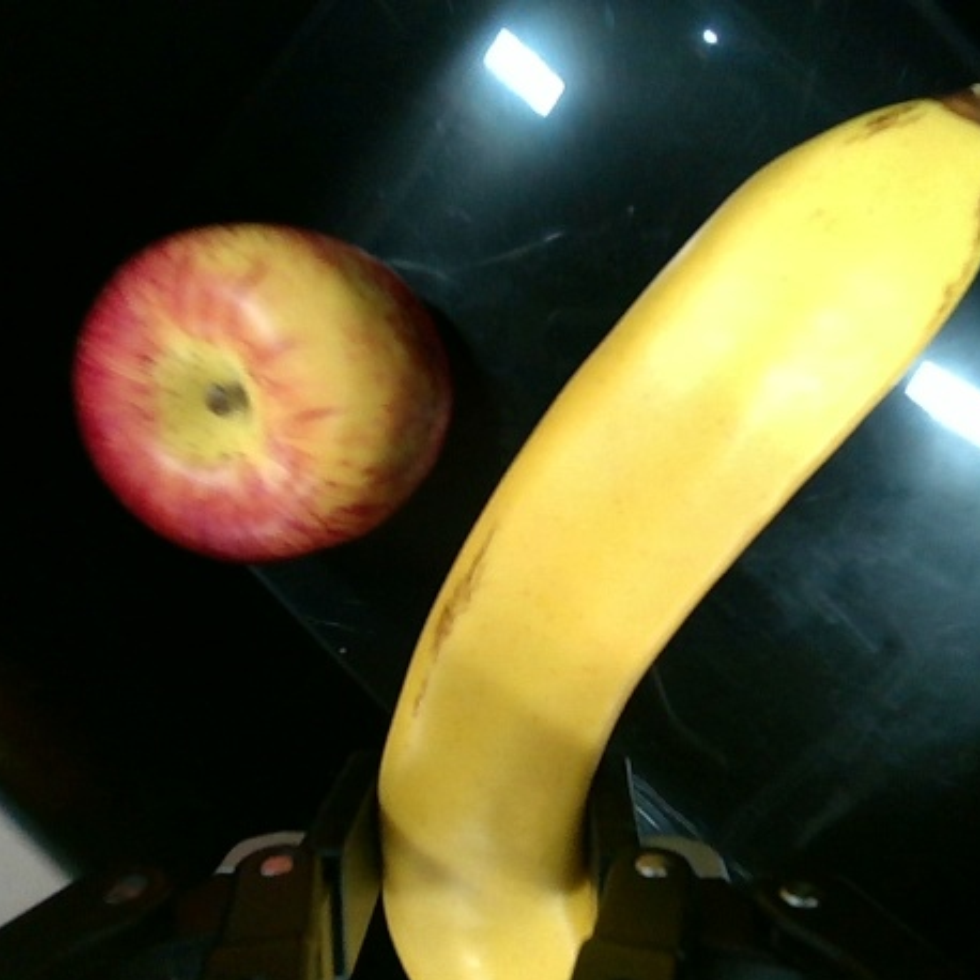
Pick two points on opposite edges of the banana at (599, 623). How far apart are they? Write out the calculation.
True size ≈ 16.0 cm
Edge pixels: (405, 970), (889, 108)
Size in pixels = √((889 − 405)² + (970 − 108)²) = 989 px
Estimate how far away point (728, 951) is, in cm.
10.7
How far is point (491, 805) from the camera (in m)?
0.135
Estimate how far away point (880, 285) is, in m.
0.109
